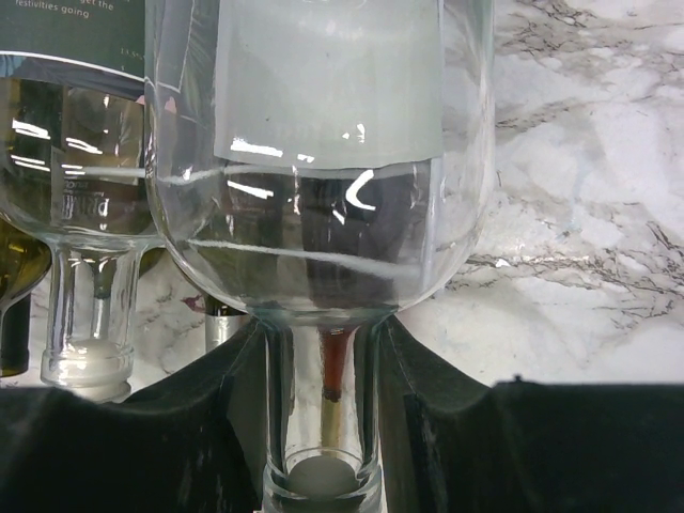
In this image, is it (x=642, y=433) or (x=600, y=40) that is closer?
(x=642, y=433)

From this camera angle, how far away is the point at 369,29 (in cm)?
13.9

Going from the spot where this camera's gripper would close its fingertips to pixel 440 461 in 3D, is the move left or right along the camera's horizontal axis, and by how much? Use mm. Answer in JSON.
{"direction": "right", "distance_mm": 18}

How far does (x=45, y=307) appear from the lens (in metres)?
0.37

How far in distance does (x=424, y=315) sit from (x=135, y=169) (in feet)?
0.68

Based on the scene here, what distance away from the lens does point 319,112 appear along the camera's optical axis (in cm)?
14.0

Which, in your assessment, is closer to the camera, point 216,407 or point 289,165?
point 216,407

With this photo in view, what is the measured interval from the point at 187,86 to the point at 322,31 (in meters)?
0.05

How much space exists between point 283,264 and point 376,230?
36 millimetres

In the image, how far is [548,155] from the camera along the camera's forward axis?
27.5 cm

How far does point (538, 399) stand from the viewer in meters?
0.03

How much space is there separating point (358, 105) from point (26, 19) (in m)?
0.11

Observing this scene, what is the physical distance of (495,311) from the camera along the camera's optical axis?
0.28m

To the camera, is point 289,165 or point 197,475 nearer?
point 197,475

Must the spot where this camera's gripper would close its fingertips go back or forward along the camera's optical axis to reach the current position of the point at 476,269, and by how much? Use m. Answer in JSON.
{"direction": "forward", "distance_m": 0.136}

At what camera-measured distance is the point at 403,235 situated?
0.15 m

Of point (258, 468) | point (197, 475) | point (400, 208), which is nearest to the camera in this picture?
point (197, 475)

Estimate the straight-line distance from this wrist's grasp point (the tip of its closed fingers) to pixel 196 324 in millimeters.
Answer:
218

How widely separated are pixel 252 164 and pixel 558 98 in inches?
9.05

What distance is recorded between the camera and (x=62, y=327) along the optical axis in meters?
0.17

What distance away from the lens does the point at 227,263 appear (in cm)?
12.8

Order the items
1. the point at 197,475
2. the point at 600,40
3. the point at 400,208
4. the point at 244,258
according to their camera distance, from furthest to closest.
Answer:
the point at 600,40, the point at 400,208, the point at 244,258, the point at 197,475

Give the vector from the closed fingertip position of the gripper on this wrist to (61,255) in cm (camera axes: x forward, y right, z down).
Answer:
(1.5, -10.7, -2.1)

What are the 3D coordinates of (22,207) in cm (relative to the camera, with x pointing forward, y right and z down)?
(15.2, -11.8, -1.9)

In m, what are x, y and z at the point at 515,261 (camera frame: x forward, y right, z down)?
(0.280, 0.114, 0.001)

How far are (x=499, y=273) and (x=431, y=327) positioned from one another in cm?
5.9

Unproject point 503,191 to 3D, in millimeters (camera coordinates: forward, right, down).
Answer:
(281, 107, -46)
